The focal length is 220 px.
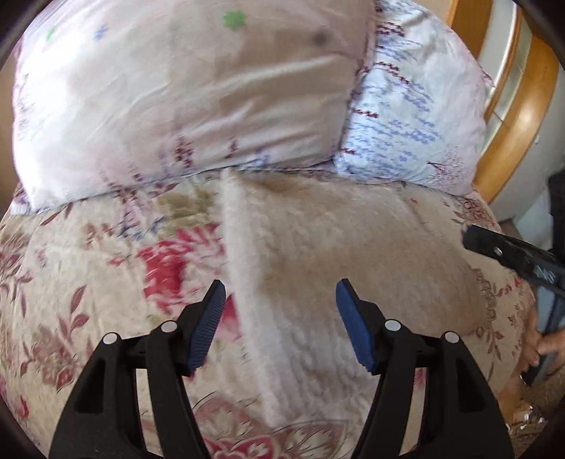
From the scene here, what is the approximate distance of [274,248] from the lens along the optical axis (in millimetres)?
156

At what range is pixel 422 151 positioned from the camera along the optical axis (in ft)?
0.928

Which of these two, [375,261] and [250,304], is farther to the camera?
[375,261]

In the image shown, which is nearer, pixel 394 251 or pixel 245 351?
pixel 245 351

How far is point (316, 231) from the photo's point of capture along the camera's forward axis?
174mm

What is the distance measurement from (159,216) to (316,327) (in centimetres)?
19.5

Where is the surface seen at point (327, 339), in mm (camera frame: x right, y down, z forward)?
(30, 71, 128)

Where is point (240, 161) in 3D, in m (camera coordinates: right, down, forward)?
(-0.051, -0.085, 0.257)

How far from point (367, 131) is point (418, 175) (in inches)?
5.13

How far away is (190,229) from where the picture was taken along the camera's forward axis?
0.699 feet

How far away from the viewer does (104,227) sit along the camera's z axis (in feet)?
0.618

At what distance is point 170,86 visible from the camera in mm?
144

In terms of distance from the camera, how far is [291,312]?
12.9cm

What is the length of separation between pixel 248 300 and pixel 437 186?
40.9 centimetres

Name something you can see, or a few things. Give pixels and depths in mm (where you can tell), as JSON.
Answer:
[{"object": "floral bedspread", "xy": [88, 282]}, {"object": "white pillow", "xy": [417, 117], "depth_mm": 255}, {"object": "cream cable-knit sweater", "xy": [318, 247]}, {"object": "pinkish pillow", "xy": [184, 99], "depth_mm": 159}]

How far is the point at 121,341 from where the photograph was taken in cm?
6.1

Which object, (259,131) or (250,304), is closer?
(250,304)

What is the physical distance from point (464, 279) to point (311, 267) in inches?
7.20
